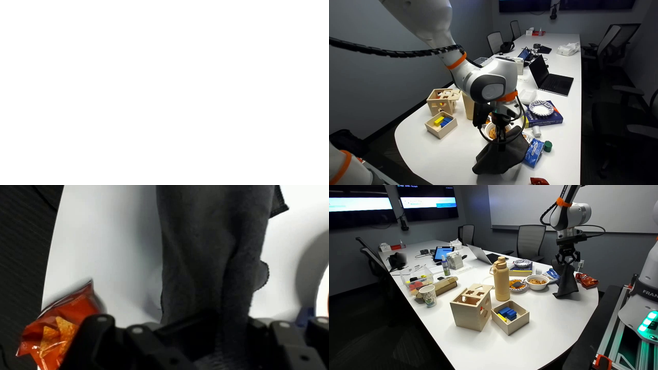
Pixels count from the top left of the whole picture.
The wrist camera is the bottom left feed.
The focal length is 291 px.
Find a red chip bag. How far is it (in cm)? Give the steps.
Location: (60, 325)
Endpoints: (34, 360), (90, 281)
Span in pixels = sqrt((90 - 34)**2 + (360 - 281)**2) = 97 px
Real span ~ 11.4 cm
Distance from the camera = focal length * real span / span in pixels = 291 * 11.4 / 97 = 34.2 cm
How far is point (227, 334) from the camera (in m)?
0.142
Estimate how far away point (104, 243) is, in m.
0.332
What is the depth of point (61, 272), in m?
0.347
